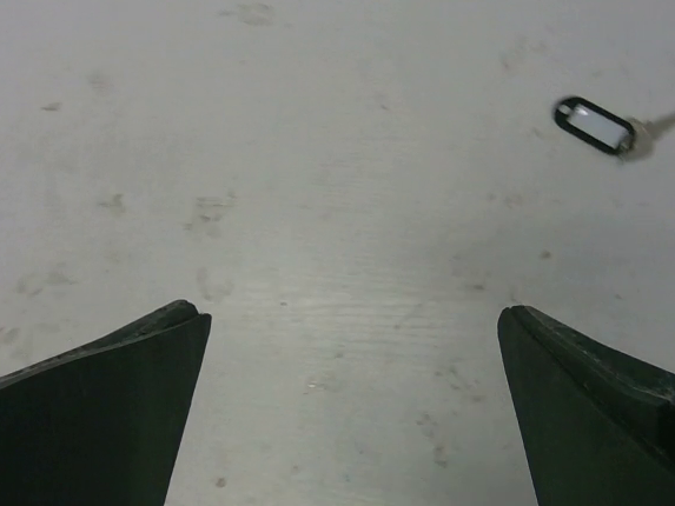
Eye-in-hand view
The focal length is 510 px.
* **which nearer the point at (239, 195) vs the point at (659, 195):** The point at (659, 195)
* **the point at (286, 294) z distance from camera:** 305 mm
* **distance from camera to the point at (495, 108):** 303 mm
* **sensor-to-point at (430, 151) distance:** 305 mm
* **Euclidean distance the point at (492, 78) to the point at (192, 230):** 209 mm
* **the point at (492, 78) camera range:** 307 mm
